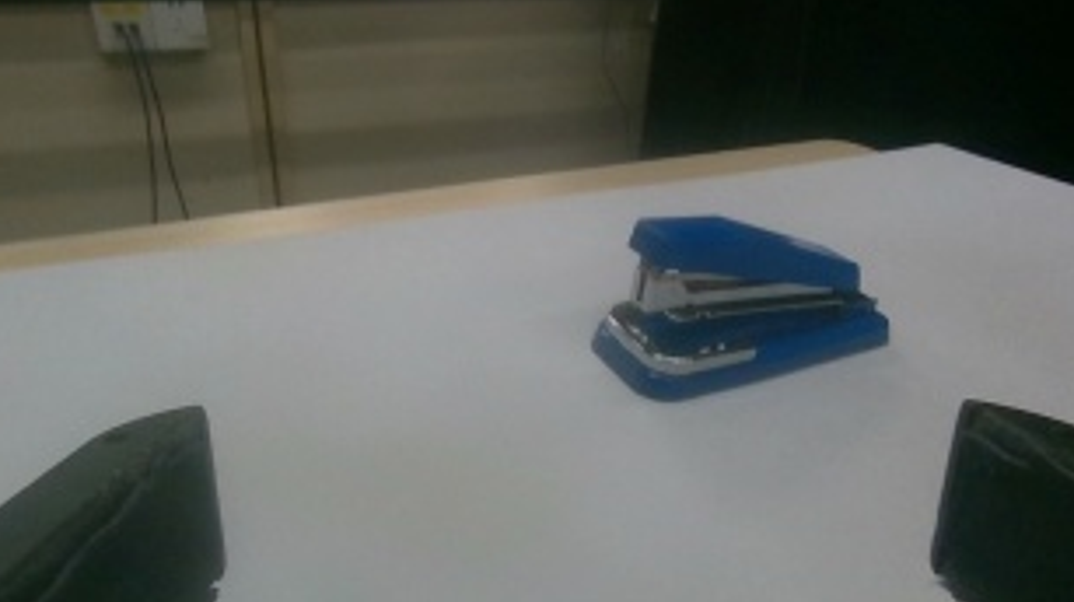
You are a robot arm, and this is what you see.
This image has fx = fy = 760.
### the blue stapler seen at <750, 306>, width
In inches, please.
2.6 inches

### Tell me the distance from the camera to the blue stapler seen at <750, 306>. In inches, please.
12.4 inches

